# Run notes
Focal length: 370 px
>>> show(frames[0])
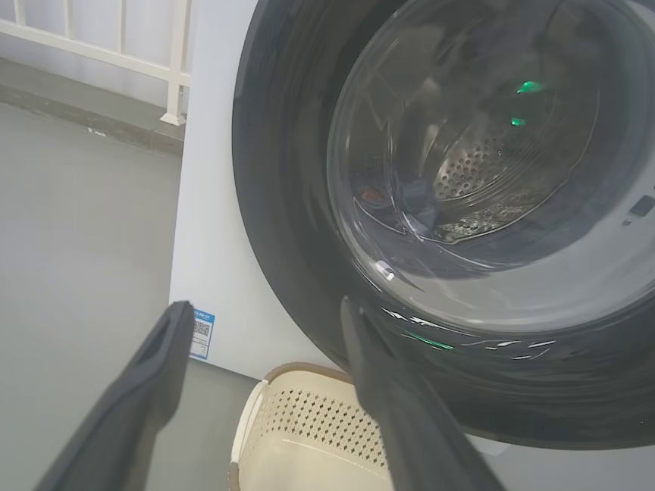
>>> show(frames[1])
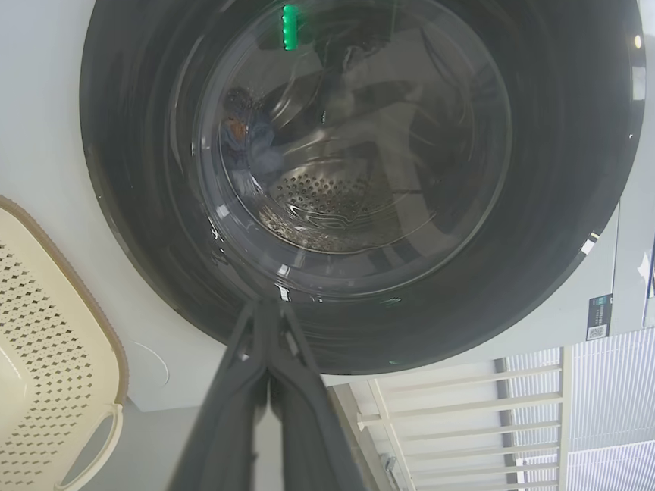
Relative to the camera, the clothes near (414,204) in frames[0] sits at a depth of 45.7 cm.
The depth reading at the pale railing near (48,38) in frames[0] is 107.6 cm.
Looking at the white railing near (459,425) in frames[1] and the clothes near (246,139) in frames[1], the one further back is the white railing.
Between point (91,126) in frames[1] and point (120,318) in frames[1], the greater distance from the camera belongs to point (120,318) in frames[1].
